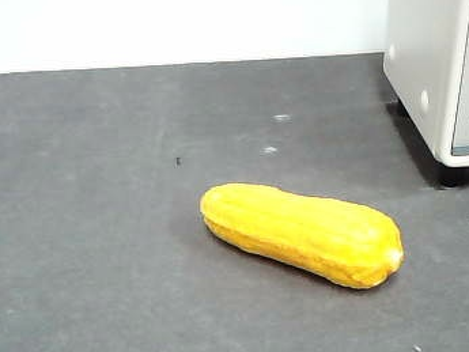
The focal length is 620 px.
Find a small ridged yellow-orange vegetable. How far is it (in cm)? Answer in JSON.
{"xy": [345, 242], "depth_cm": 32.7}
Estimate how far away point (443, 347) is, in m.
0.304
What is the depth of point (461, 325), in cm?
31.8
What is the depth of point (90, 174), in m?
0.488
